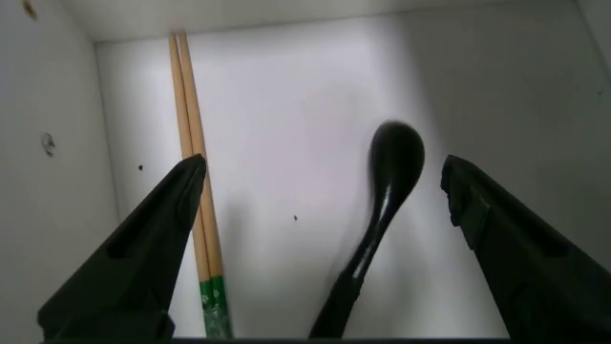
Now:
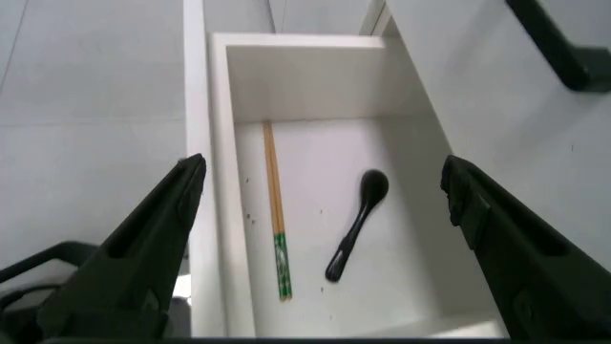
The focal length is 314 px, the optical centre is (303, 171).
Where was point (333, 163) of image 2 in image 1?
[317, 115]
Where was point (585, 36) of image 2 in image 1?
out of view
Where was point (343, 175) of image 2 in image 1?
[337, 137]
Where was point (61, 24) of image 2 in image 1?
out of view
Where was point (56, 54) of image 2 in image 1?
out of view
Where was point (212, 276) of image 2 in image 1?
out of view
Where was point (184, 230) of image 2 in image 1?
on the gripper
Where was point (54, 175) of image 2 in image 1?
out of view
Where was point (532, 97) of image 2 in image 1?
out of view
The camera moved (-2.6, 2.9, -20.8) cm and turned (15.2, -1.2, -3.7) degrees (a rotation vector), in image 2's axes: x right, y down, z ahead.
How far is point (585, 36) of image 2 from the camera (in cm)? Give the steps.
Same point in image 1: out of view, so can't triangulate
Depth ≈ 14.4 cm
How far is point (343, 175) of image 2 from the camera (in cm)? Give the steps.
Same point in image 1: (337, 137)
Lens distortion: small
Corrected for the turn = (337, 137) rotated by (-15.2, 1.2, 3.7) degrees = (343, 223)
Shift in y = 223 - 175 = 48 px
Pixels from centre = 223 - 171 = 52 px
Depth = (focal length * move down - pixels from centre * move ahead) / shift = (314 * 2.9 - 52 * (-20.8)) / 48 = (910.6 - (-1081.6)) / 48 = 1992.2 / 48 = 41.5 cm
